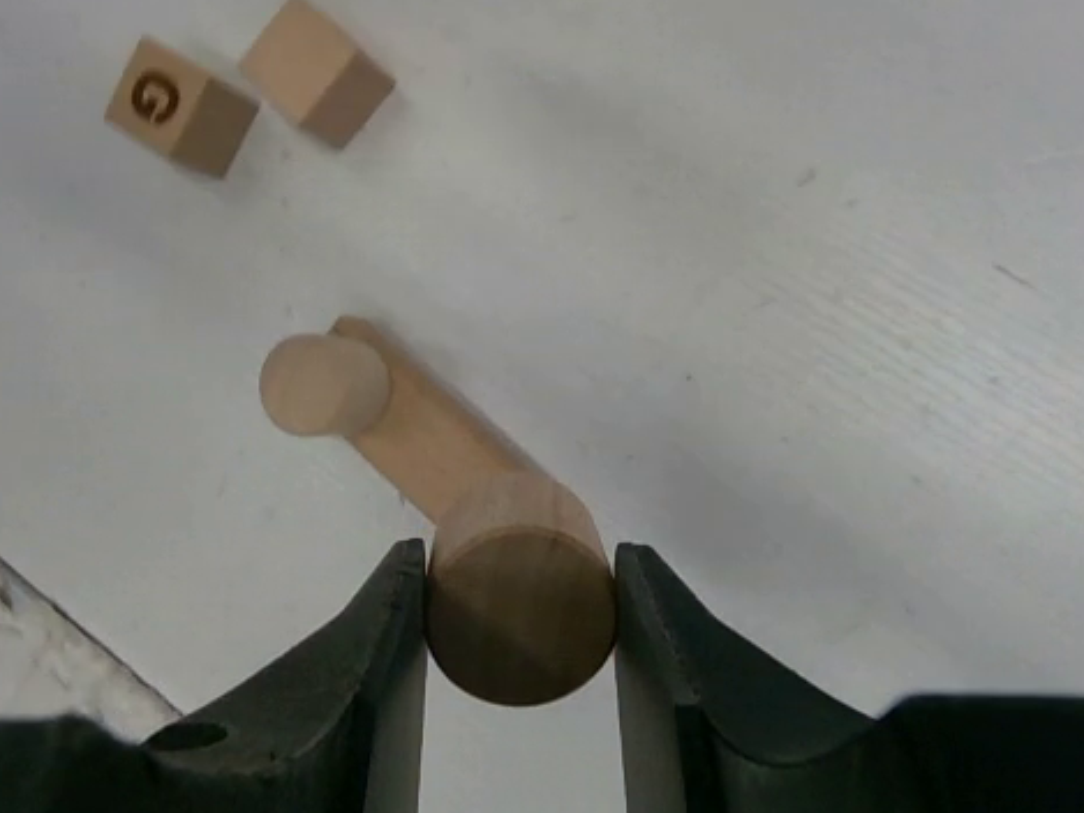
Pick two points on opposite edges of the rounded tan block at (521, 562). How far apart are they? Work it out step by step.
Physical size ≈ 3.8 cm
Opposite edges: (521, 474), (521, 705)
Size in pixels = 705 - 474 = 231 px
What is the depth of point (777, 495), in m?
0.266
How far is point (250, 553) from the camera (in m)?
0.310
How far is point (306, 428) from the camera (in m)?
0.255
